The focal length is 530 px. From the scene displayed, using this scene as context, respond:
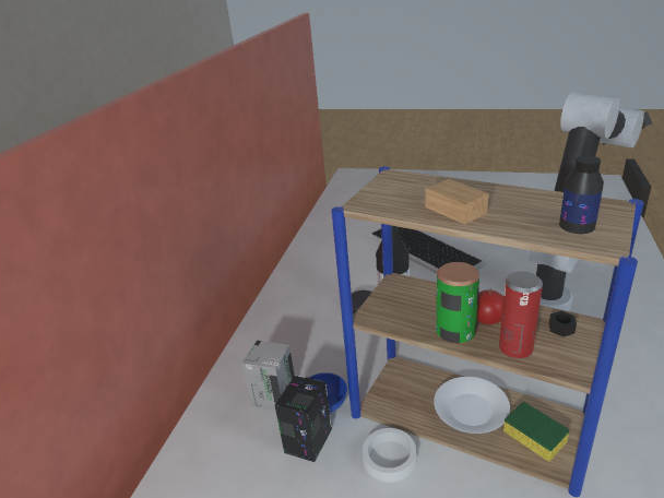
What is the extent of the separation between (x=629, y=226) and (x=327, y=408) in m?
0.598

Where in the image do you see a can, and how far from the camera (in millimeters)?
[457,301], 809 millimeters

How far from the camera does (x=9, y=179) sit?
2.432 feet

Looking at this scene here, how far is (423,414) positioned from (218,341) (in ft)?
1.926

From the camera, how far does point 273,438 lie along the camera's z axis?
1018mm

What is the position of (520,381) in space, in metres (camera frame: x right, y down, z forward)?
(0.392, 0.275, 1.079)

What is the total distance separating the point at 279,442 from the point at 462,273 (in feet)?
1.597

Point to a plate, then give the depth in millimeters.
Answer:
[472, 404], 1021 millimeters

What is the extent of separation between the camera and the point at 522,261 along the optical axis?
57.57 inches

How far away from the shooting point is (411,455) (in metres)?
0.925

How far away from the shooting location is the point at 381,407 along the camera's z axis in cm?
104.2

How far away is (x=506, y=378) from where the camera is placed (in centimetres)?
109.1

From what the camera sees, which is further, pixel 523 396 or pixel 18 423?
pixel 523 396

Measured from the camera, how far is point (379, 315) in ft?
3.084

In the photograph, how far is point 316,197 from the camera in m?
2.112

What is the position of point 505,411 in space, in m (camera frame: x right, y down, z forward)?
(0.328, 0.306, 0.983)

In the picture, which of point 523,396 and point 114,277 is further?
point 523,396

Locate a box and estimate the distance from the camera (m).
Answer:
[268,372], 1.022 m

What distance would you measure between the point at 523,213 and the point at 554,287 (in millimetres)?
549

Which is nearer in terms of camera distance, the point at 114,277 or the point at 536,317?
the point at 536,317
